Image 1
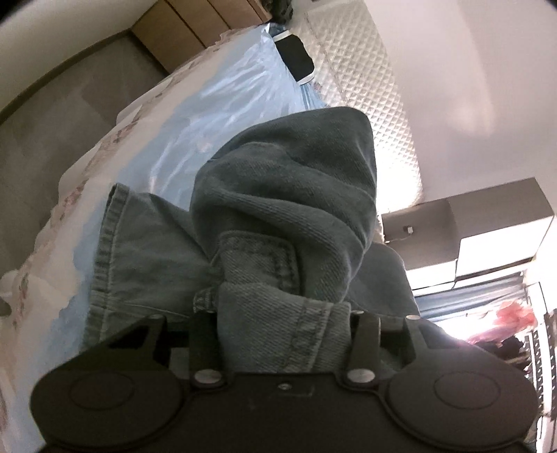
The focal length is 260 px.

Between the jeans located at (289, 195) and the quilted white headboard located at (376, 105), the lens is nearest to the jeans.
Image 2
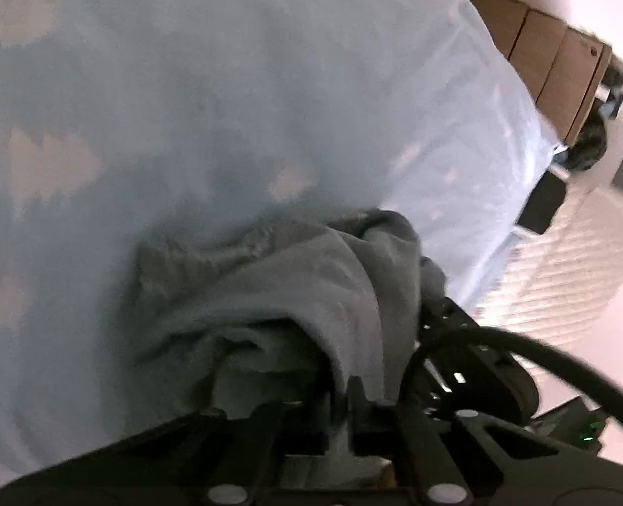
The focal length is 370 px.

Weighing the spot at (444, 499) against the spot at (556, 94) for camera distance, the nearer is the spot at (444, 499).
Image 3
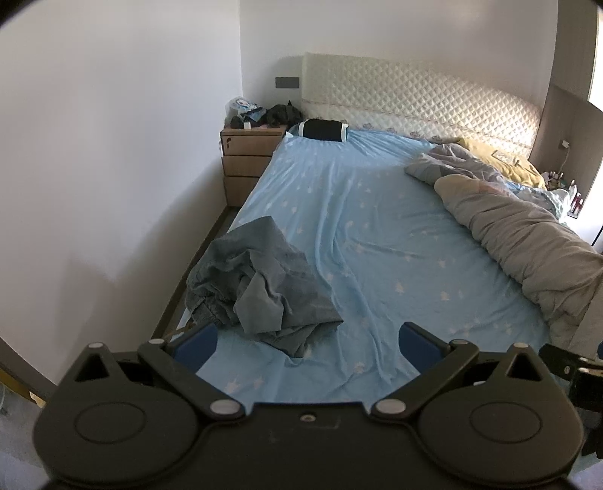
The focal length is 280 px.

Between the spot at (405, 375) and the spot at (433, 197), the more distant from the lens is the spot at (433, 197).
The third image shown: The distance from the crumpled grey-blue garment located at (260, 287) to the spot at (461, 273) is 0.58m.
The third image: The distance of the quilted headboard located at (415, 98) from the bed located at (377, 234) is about 1.15m.
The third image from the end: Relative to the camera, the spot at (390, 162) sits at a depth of 1.63m.
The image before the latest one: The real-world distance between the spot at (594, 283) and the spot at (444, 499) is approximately 1.52m.
